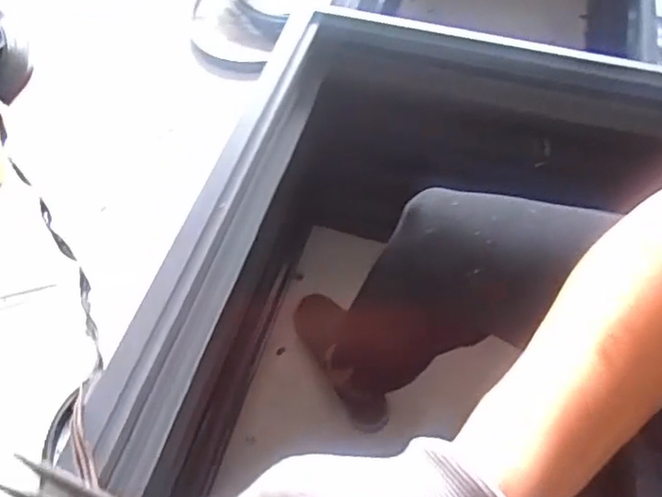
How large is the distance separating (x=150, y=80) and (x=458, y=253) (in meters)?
1.15

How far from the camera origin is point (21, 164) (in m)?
1.28

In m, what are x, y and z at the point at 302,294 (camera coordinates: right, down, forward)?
(-0.062, 0.086, 1.229)

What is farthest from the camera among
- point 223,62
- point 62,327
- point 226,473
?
point 223,62

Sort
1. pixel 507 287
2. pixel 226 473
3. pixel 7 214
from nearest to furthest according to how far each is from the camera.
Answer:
pixel 507 287 → pixel 226 473 → pixel 7 214

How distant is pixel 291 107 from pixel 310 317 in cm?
45.7

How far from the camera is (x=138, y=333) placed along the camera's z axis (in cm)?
55.8

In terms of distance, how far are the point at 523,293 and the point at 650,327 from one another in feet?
1.00

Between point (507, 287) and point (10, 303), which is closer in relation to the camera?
point (507, 287)

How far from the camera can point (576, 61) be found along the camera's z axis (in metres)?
0.77

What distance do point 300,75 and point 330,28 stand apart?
0.264 ft

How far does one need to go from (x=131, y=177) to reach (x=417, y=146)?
692mm

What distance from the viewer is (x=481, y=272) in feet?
2.04

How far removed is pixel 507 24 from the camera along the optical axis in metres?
1.75

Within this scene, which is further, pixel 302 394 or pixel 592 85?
pixel 302 394

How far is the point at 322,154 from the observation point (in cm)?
106.9

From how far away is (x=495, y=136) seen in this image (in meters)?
1.00

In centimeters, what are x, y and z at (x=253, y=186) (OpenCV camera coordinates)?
(-9.4, -7.6, 71.5)

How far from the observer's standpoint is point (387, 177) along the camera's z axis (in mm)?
1123

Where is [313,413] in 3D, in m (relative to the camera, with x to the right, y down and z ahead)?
(-0.037, 0.286, 1.115)

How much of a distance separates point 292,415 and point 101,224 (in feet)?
1.99

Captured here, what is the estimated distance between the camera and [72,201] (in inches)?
51.25
